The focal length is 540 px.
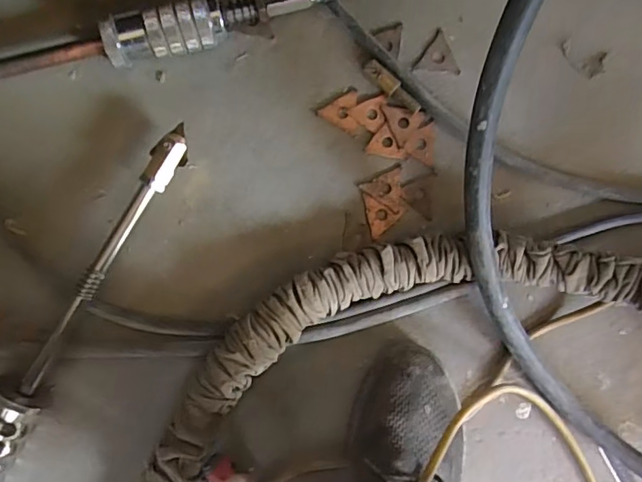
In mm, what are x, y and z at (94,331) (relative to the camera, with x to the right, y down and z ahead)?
(-191, 76, 455)

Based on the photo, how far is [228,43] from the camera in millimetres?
473

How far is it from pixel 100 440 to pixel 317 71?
37.8cm

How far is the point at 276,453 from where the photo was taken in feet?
1.59

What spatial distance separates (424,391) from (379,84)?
268mm

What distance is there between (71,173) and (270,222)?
0.17 m

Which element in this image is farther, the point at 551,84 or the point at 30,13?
the point at 551,84

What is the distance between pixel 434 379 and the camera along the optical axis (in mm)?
461

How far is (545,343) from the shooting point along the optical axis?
1.667 ft

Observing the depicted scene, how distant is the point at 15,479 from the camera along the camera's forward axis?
45.5 centimetres

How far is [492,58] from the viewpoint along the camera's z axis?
35.8cm

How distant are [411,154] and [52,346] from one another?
348 mm

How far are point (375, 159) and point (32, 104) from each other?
0.968 ft

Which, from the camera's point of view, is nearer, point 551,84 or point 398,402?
point 398,402

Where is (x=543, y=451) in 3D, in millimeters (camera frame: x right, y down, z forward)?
(206, 194, 500)

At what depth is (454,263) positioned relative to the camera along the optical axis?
1.504ft

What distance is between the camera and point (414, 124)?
1.590 feet

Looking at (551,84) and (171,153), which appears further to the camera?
(551,84)

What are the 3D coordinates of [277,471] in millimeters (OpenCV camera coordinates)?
(-39, 206, 483)

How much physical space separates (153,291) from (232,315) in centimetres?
7.1

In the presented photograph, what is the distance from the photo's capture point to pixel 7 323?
455mm
